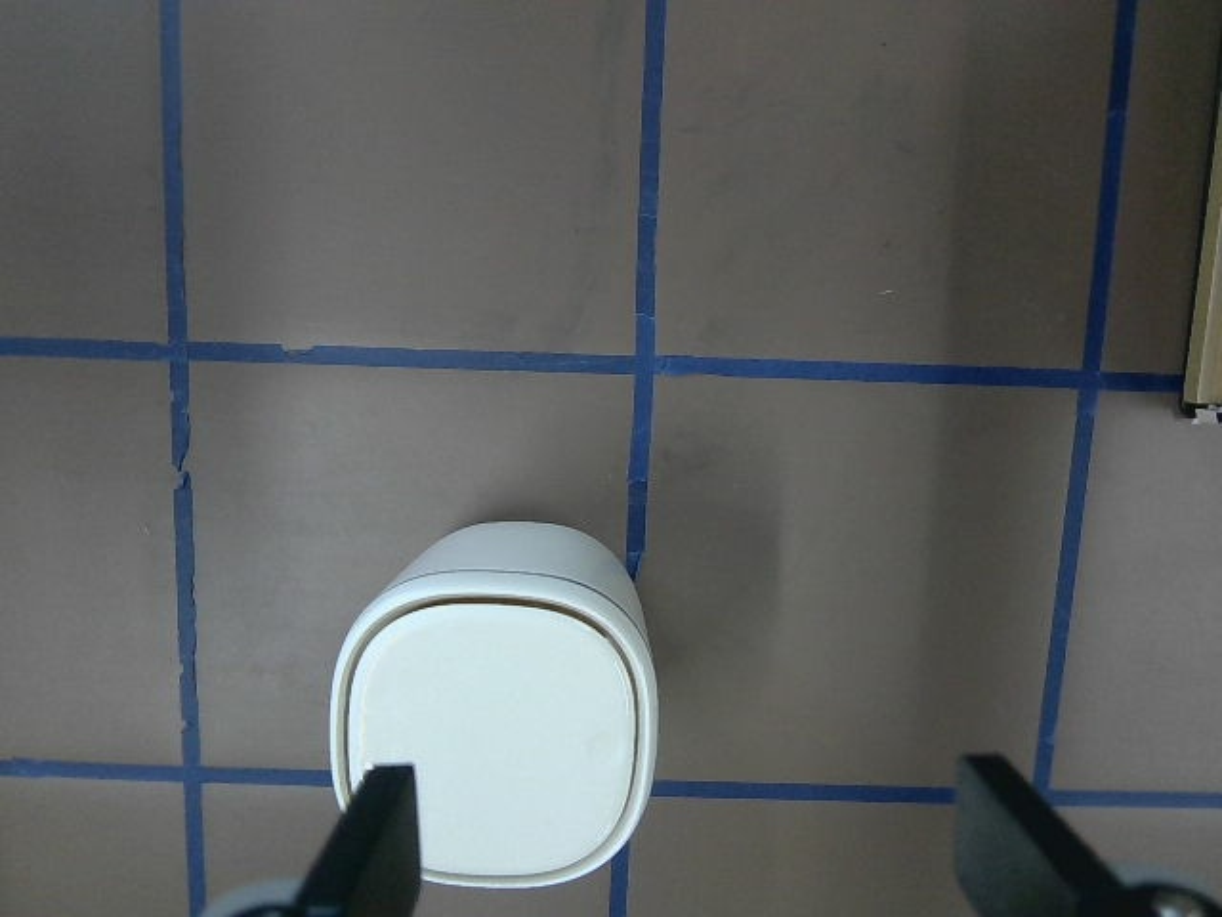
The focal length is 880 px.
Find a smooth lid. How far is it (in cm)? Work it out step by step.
Position in the image: (506, 702)
Endpoints: (348, 740), (634, 740)
Size in pixels = 634 − 348 = 286 px
Physical size ≈ 11.3 cm
Depth = focal length × physical size ÷ size in pixels = 880 × 11.3 ÷ 286 = 34.8 cm
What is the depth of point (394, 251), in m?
0.45
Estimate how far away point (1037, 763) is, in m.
0.50
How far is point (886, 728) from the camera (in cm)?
49.2
